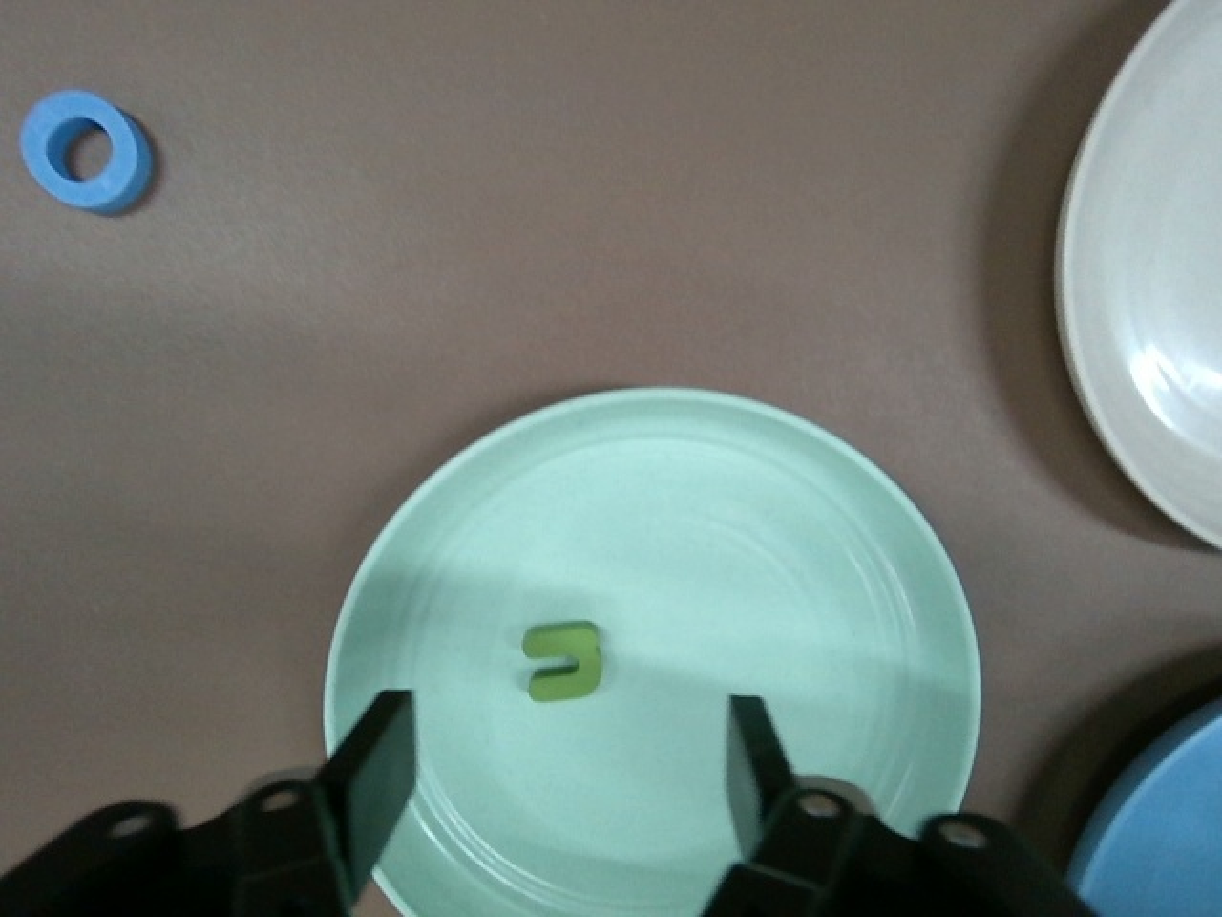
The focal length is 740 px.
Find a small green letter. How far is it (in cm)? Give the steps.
Location: (589, 661)
Opposite edges: (558, 623), (568, 700)
Apparent size = sqrt((568 - 558)^2 + (700 - 623)^2) = 78 px
Physical size ≈ 2.5 cm
Distance from the camera = focal length * physical size / apparent size = 740 * 2.5 / 78 = 23.7 cm
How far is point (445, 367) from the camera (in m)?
0.232
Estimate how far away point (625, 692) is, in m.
0.241
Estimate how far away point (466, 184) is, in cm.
22.6
